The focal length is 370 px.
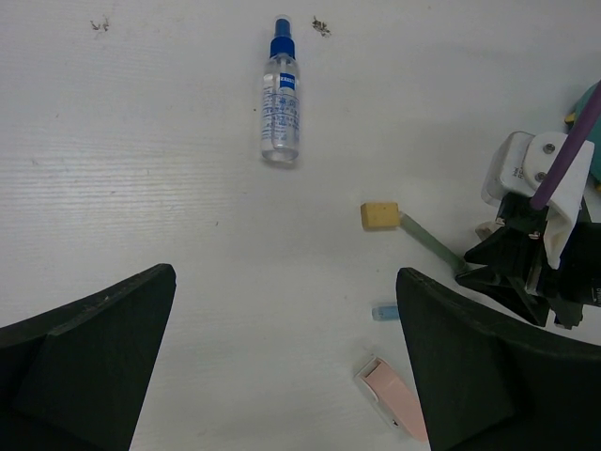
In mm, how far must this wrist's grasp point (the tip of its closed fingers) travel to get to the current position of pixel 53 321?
82

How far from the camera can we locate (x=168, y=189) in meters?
0.29

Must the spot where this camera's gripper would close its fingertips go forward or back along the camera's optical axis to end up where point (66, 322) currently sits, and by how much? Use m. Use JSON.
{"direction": "back", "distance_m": 0.063}

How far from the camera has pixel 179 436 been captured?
26.6 centimetres

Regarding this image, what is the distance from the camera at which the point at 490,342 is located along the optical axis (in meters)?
0.08

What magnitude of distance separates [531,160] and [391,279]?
0.16m

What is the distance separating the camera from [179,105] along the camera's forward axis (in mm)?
310

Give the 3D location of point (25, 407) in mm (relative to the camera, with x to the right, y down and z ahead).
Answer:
(-52, 34, 70)

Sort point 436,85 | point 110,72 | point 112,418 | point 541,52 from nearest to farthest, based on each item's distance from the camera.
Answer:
point 112,418
point 110,72
point 436,85
point 541,52

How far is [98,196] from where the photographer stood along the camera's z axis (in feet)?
0.92

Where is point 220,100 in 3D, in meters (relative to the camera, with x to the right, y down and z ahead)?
(-0.067, -0.115, 0.320)

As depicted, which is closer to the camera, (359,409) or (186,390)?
(186,390)

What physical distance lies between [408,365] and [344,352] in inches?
2.44

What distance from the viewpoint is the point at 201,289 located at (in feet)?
0.95

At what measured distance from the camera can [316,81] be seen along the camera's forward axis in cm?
35.0

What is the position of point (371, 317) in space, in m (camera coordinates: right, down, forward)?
(0.066, 0.076, 0.323)

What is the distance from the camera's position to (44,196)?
270 mm

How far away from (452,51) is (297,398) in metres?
0.39

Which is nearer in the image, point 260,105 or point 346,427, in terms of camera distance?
point 346,427

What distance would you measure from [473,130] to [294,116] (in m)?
0.21

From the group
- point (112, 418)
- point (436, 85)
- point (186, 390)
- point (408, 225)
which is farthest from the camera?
point (436, 85)

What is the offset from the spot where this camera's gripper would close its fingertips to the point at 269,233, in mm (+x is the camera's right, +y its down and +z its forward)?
(-18, -15, 162)

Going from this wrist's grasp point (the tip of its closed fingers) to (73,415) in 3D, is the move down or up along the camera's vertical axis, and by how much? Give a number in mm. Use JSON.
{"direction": "down", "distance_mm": 26}

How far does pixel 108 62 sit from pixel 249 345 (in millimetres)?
258

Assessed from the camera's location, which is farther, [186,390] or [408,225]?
[408,225]

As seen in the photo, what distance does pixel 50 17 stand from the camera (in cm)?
29.3

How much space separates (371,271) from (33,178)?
0.919 feet
